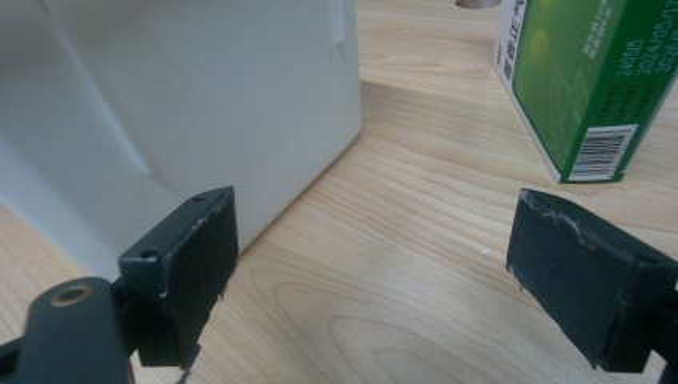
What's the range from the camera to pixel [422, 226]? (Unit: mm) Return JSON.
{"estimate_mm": 164}
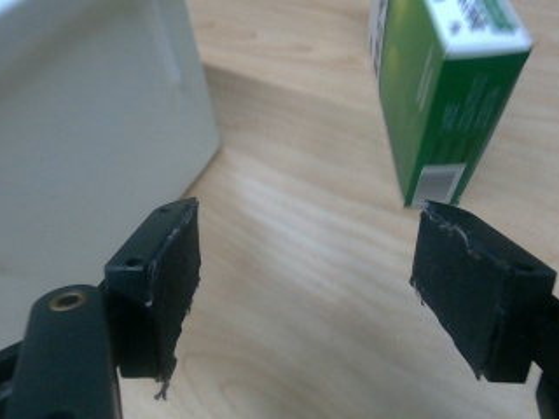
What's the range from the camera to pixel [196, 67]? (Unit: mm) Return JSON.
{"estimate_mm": 177}
